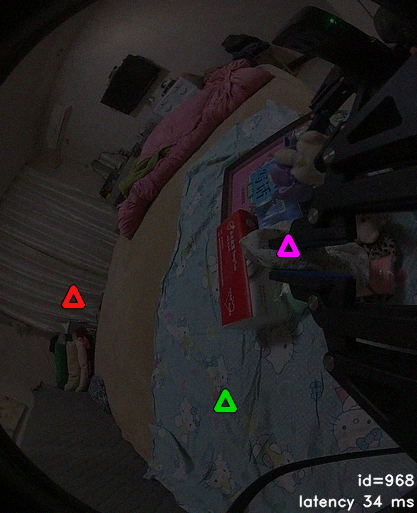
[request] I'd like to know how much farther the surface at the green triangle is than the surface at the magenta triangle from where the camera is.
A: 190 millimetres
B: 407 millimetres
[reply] A
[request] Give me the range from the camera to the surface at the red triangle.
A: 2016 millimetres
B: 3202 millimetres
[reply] A
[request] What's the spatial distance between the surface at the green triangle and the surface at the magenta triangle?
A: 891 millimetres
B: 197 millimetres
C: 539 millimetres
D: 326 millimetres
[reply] D
